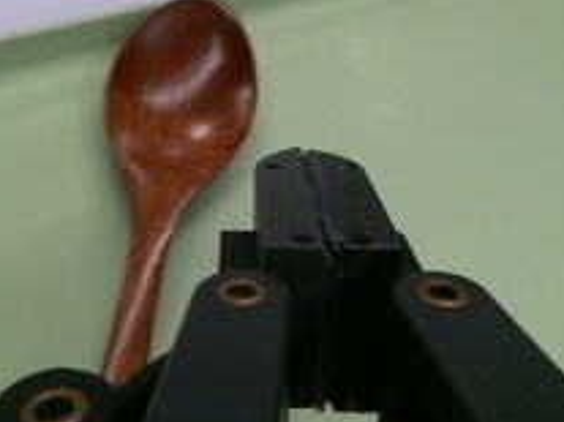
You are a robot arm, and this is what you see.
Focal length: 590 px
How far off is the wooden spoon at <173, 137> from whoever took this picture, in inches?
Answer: 6.2 inches.
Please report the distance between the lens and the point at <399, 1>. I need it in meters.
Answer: 0.243 meters.
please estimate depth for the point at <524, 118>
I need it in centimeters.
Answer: 22.6 centimeters.
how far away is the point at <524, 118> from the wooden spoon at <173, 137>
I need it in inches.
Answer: 5.5 inches.
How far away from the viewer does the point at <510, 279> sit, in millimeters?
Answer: 182 millimeters.
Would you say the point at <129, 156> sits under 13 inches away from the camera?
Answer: Yes.
